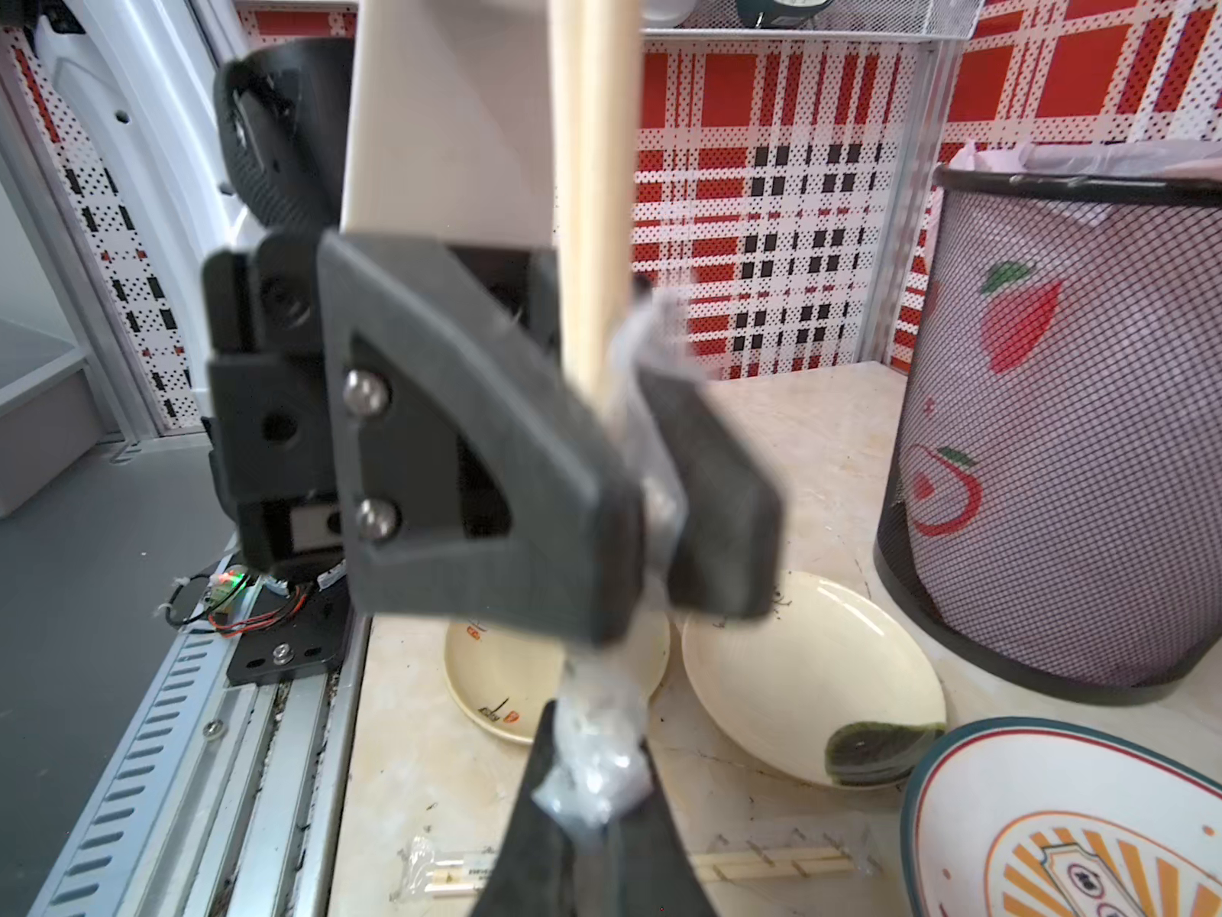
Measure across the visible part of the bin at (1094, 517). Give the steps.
True size: about 28.2 cm
Opposite edges: (1086, 701), (1109, 178)
Size in pixels = sqrt((1109 - 1086)^2 + (701 - 178)^2) = 524 px
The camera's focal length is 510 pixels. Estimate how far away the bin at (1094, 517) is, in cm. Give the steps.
Depth = focal length * true size / size in pixels = 510 * 28.2 / 524 = 27.4 cm
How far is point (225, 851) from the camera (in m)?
0.254
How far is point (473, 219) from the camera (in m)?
0.118
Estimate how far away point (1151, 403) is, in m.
0.239
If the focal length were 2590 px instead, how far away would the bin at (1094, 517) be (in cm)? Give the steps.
Depth = focal length * true size / size in pixels = 2590 * 28.2 / 524 = 139.4 cm
